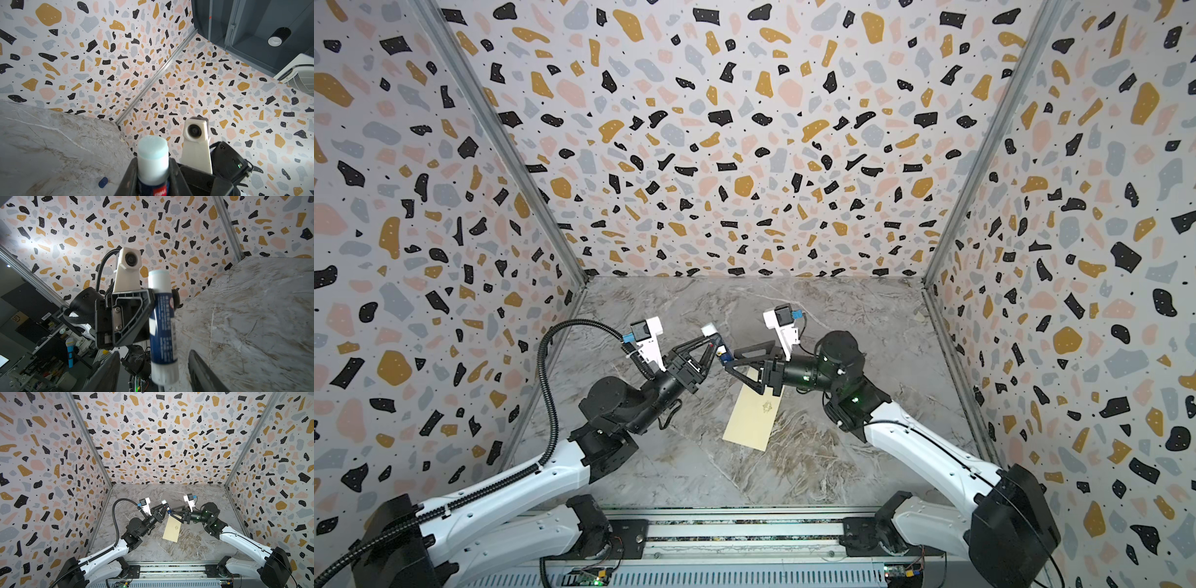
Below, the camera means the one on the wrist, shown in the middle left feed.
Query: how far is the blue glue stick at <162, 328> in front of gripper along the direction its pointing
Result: 1.1cm
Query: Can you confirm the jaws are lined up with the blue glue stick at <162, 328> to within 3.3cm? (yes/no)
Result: Yes
